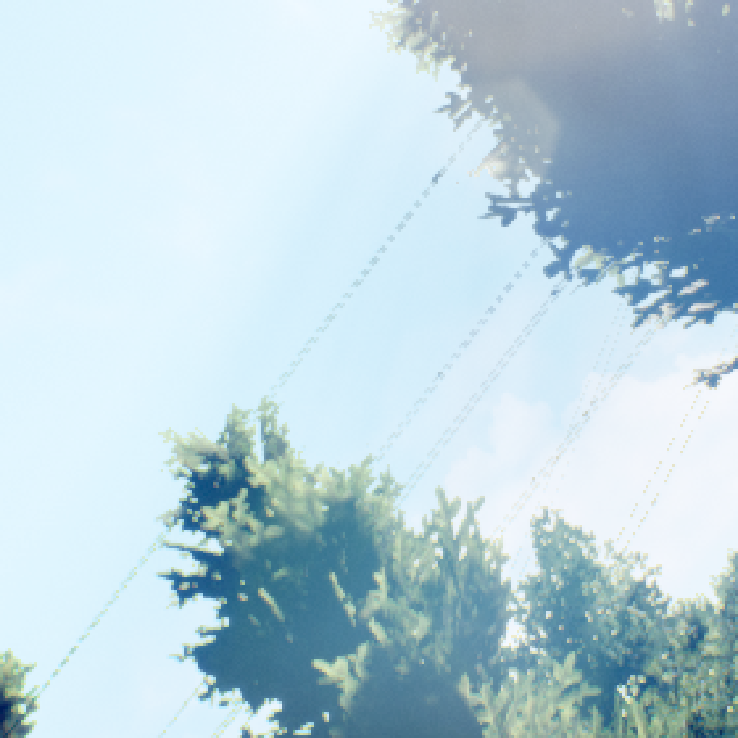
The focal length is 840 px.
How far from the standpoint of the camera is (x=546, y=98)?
6.66 meters

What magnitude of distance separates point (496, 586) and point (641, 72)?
4578 millimetres

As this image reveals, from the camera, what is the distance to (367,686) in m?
6.61

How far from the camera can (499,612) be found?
7.80 m

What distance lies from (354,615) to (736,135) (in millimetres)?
5237

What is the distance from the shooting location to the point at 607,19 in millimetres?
7184

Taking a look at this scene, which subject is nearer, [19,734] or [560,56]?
[560,56]

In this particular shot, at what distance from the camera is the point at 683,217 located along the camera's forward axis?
6.52 meters

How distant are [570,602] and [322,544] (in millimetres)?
76863

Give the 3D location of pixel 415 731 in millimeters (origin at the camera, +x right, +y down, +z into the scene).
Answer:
(420, 2639, 6797)

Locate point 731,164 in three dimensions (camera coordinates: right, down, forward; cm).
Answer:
(303, -171, 649)

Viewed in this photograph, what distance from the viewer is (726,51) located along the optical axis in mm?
5580

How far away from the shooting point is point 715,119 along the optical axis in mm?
6254

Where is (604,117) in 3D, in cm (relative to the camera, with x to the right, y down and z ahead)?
(184, -196, 612)

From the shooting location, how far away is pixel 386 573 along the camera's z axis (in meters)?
8.06

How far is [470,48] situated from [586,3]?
77.8 inches

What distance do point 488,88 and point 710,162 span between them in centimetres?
226

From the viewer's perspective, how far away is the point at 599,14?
6803 millimetres

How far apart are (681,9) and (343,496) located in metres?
5.08
